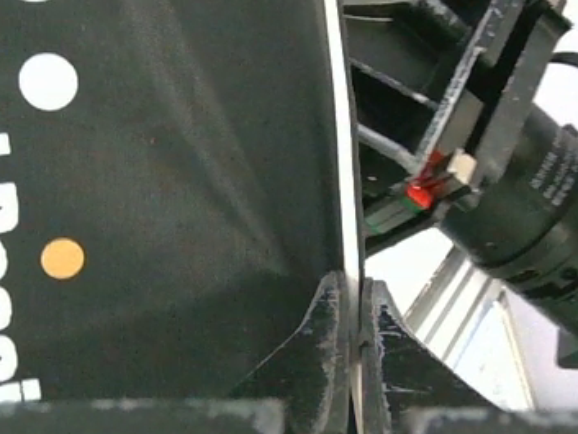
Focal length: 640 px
Of point <544, 290> and point <307, 94>, which sits deeper in the scene?
Point <544, 290>.

Note to self: check how much farther point <370, 225> is from the camera than point <221, 79>. [mm]
35mm.

Tell me how far into the scene point <442, 225> sits, measured from the camera. [mm]
211mm.

What's the camera's distance to point <493, 256> (mm)?
209mm.

